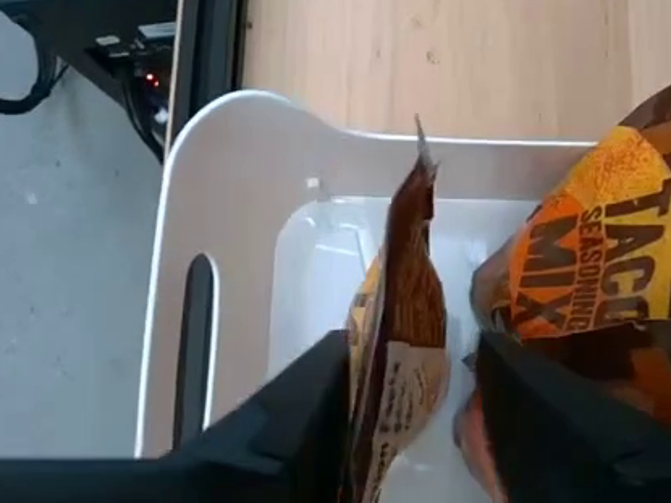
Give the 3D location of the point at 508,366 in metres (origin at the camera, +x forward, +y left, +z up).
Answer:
(0.084, -0.029, -0.019)

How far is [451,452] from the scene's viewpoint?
0.18m

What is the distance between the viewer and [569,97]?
7.98 inches

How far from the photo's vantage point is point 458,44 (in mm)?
212

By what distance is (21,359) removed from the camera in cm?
111.7

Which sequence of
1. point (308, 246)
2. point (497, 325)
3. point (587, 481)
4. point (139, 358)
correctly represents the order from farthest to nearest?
point (139, 358), point (308, 246), point (497, 325), point (587, 481)

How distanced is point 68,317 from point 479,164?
3.729 ft

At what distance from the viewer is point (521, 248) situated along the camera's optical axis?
0.527 feet

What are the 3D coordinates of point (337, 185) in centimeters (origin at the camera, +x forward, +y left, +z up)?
(19.2, -0.1, 2.4)

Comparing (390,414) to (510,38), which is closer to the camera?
(390,414)

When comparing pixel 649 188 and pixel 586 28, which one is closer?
pixel 649 188

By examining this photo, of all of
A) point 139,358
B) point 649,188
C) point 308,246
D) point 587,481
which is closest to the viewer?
point 587,481

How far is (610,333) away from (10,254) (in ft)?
4.22

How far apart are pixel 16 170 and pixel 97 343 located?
428 millimetres

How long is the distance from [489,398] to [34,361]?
122.2 centimetres

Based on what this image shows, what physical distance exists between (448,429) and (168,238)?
0.12m

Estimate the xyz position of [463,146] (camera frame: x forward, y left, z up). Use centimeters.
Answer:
(15.2, -3.7, 3.1)

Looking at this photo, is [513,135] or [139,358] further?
[139,358]

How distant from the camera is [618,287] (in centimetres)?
11.4

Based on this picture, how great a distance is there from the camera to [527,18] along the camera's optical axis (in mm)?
210

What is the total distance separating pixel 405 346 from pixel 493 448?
0.083 feet

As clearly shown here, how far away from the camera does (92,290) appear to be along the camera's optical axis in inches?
44.02

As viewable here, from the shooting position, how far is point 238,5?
0.22m
